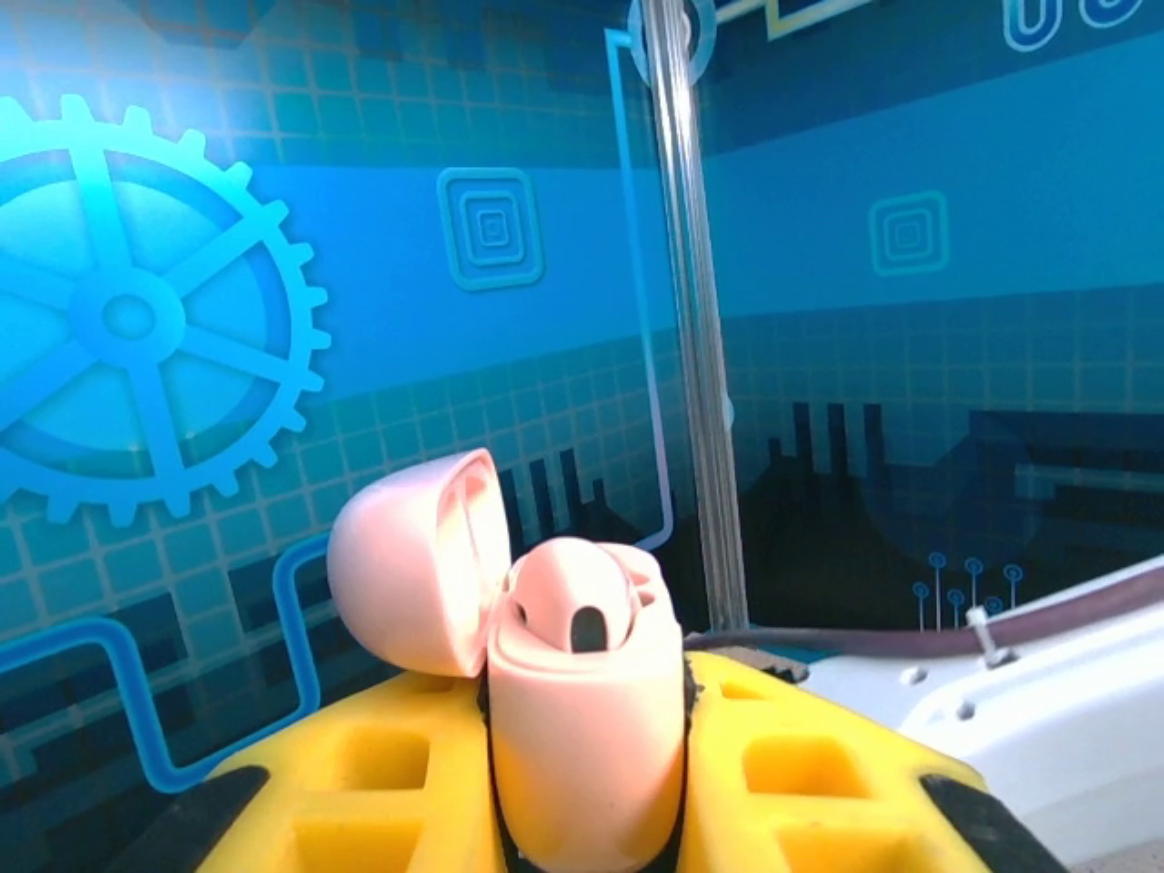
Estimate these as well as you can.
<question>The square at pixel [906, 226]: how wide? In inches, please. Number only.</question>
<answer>2.9</answer>
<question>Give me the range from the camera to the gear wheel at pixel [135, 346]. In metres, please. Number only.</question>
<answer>0.496</answer>
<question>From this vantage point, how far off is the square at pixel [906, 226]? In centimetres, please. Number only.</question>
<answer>69.9</answer>
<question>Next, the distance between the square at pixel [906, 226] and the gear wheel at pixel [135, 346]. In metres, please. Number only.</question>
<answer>0.685</answer>
